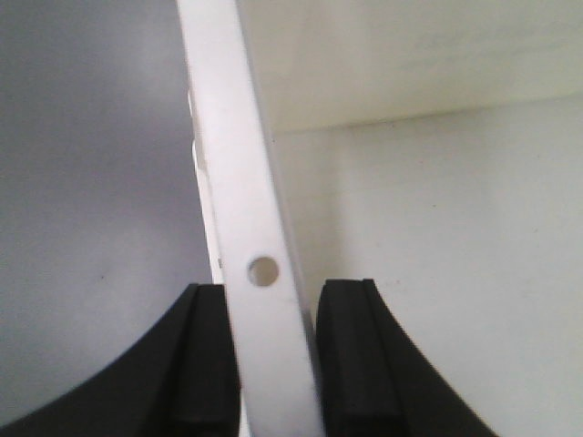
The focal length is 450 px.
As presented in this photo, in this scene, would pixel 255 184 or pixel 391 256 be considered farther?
pixel 391 256

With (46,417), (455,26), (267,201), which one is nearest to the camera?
(46,417)

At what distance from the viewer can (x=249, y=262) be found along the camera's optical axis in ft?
0.290

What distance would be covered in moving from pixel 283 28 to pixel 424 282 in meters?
0.190

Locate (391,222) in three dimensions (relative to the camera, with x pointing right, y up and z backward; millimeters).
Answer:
(78, -17, -320)

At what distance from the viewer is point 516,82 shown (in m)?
0.333

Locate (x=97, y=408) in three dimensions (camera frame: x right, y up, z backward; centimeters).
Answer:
(-2.7, -3.1, -6.7)

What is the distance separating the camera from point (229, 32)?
4.00 inches

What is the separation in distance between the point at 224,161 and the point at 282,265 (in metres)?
0.025

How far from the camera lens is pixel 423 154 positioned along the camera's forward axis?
1.119 feet

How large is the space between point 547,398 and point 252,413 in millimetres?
298

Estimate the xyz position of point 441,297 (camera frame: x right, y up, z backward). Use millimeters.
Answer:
(108, -67, -306)

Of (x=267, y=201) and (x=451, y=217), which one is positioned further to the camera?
(x=451, y=217)

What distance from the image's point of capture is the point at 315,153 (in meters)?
0.341

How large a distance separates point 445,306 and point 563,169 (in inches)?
6.04

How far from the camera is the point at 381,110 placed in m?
0.323

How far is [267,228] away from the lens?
9.0cm

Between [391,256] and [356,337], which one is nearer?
[356,337]

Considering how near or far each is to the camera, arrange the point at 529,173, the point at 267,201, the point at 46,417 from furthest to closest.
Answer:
the point at 529,173 > the point at 267,201 > the point at 46,417

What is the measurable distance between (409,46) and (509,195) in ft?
0.488

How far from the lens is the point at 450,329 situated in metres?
0.304

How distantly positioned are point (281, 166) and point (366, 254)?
98mm

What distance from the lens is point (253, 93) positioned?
0.100 metres
